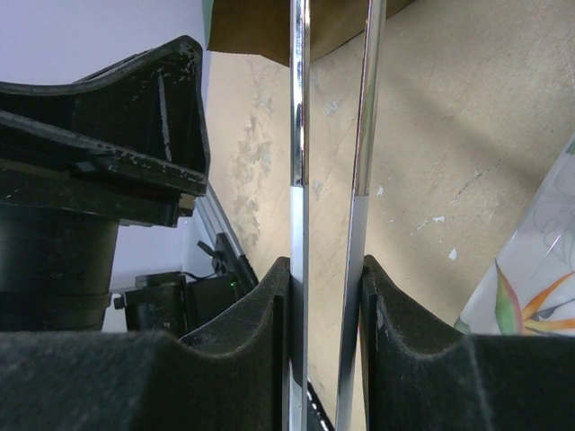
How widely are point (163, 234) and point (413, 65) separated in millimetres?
674

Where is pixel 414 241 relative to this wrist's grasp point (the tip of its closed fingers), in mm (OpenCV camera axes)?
(64, -2, 87)

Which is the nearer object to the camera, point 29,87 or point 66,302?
point 29,87

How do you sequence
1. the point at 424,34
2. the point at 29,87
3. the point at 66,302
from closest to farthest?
the point at 29,87 → the point at 66,302 → the point at 424,34

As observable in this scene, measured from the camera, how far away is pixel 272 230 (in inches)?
17.05

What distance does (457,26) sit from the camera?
19.3 centimetres

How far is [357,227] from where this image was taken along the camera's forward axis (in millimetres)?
117

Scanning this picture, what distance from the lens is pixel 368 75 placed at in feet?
0.37

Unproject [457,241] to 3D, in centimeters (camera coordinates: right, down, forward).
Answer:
(9.4, 1.4, 20.5)

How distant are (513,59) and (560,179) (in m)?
0.07

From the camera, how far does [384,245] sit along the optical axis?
0.860 ft

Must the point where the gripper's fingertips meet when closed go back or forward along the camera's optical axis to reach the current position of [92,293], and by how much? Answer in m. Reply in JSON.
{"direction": "forward", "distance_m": 0.021}

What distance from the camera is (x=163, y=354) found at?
0.126 feet

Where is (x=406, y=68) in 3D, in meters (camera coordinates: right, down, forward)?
(0.072, -0.089, 0.228)

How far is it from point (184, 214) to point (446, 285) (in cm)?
14.8

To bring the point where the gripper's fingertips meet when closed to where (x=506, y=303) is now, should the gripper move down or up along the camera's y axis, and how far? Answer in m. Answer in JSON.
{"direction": "down", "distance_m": 0.025}

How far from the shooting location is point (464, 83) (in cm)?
19.2

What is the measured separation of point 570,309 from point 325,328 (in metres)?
0.22

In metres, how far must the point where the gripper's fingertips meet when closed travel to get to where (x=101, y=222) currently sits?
0.10

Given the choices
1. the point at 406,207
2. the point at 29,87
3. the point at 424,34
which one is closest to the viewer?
the point at 29,87

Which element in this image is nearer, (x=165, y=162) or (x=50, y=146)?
(x=50, y=146)

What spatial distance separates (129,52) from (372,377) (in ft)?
1.97

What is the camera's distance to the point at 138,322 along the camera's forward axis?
43.0 cm

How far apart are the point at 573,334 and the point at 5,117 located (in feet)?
0.73

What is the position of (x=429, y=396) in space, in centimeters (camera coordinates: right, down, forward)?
(1.9, 2.4, 4.9)

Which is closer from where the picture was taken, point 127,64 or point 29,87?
point 29,87

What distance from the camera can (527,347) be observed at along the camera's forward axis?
0.102ft
